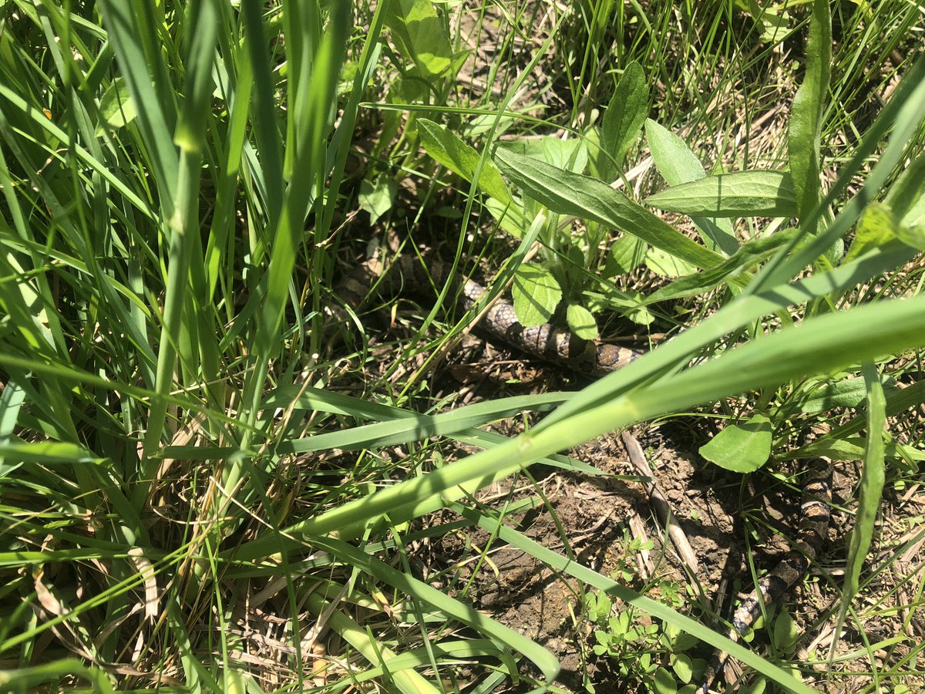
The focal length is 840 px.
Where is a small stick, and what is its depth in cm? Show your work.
Position in the image: (660, 501)
Edge pixels: (624, 431), (694, 572)
Size in the image = √((694 − 624)² + (572 − 431)²) = 157 px
Physical size ≈ 8.9 cm
Depth = focal length × physical size / size in the image = 840 × 8.9 / 157 = 47.6 cm
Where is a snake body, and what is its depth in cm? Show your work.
Position in the image: (493, 320)
Edge pixels: (357, 267), (623, 365)
Size in the image = √((623 − 357)² + (365 − 267)²) = 283 px
Physical size ≈ 17.6 cm
Depth = focal length × physical size / size in the image = 840 × 17.6 / 283 = 52.2 cm
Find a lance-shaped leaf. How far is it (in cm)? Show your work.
Position in the image: (732, 195)
Edge pixels: (646, 199), (795, 193)
Size in the image = √((795 − 646)² + (199 − 193)²) = 149 px
Physical size ≈ 6.8 cm
Depth = focal length × physical size / size in the image = 840 × 6.8 / 149 = 38.3 cm
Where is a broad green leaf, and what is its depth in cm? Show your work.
Position in the image: (600, 205)
Edge pixels: (495, 156), (721, 261)
Size in the image = √((721 − 495)² + (261 − 156)²) = 249 px
Physical size ≈ 11.5 cm
Depth = focal length × physical size / size in the image = 840 × 11.5 / 249 = 38.8 cm
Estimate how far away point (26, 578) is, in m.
0.349
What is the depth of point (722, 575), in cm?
46.3
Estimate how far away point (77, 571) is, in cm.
36.5
